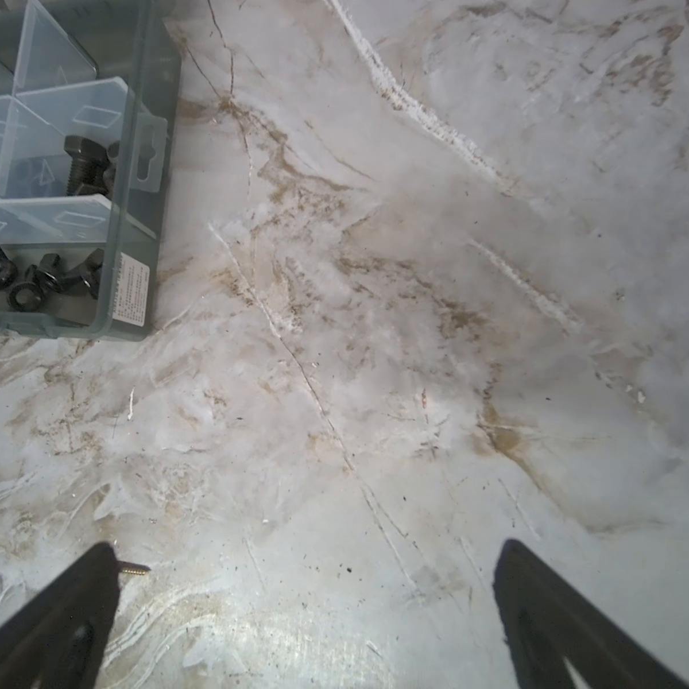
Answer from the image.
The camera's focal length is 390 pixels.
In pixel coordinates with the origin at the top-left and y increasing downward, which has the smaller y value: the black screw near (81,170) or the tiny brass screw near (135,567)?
The black screw
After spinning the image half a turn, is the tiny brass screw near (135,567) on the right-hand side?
Yes
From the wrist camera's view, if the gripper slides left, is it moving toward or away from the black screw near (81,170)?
Toward
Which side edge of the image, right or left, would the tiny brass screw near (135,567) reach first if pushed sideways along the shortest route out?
Left
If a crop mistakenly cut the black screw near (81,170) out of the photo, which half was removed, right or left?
Left
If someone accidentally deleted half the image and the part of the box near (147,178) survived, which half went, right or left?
Right
